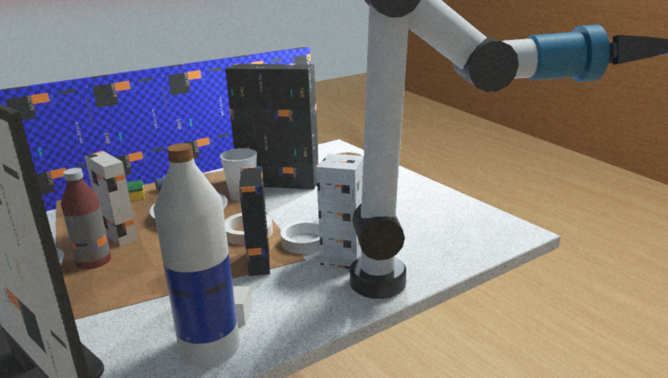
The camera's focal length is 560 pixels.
For this image, determine the depth of the cup located at (235, 166).
[1] 8.0 m [2] 4.3 m [3] 2.3 m [4] 1.3 m
Answer: [4]
At what distance from the camera does the box located at (254, 220) appear?
[1] 0.5 m [2] 1.0 m
Answer: [2]
Which has more distance from the camera: point (138, 150) or point (55, 312)?
[1] point (138, 150) [2] point (55, 312)
Answer: [1]
Does point (573, 335) fall at a range of less than 5 m from the camera?
[1] Yes [2] No
Answer: [1]
Checking: how far is point (239, 238) from my camera right now?
[1] 0.5 m [2] 1.1 m
Answer: [2]
Taking point (161, 316) as the closer one, how much farther is point (257, 135)?
[1] 0.4 m [2] 0.3 m [3] 0.6 m
Answer: [1]
What's the depth to point (517, 361)?
[1] 2.1 m [2] 1.0 m [3] 4.4 m
Answer: [1]
How distant is the cup located at (235, 166) from the box located at (254, 220)?
[1] 0.6 m [2] 0.3 m
Answer: [2]
